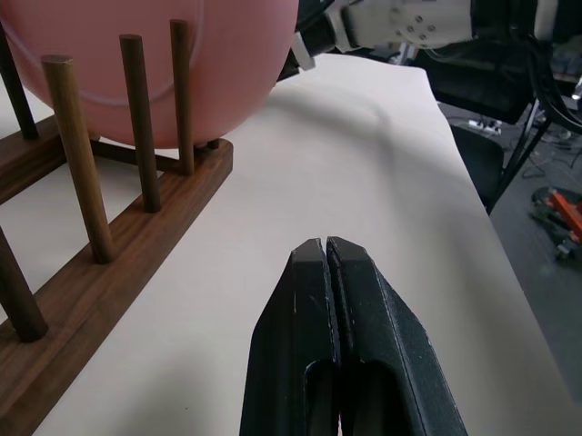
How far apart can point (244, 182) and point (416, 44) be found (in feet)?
0.663

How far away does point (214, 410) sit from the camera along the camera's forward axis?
4.85 inches

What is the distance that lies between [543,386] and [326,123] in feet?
0.865

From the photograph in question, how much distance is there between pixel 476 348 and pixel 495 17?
0.242 m

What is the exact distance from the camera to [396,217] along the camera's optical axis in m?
0.237

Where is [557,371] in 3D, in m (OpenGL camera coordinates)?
(0.120, -0.068, -0.161)

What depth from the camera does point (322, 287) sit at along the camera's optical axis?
7.1 cm

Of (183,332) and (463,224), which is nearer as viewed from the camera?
(183,332)

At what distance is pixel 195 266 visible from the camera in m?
0.175

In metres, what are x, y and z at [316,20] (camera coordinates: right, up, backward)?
(0.024, 0.178, -0.319)

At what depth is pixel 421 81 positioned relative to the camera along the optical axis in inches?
21.22

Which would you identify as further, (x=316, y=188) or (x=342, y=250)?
(x=316, y=188)

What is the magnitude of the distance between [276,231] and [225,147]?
7.0 cm

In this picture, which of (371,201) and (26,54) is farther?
(371,201)

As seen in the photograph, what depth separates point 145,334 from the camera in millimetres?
142

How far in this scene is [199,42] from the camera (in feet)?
0.540

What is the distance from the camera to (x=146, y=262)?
0.158 m

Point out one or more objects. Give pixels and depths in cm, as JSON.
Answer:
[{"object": "rack", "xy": [110, 272], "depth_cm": 13.9}]
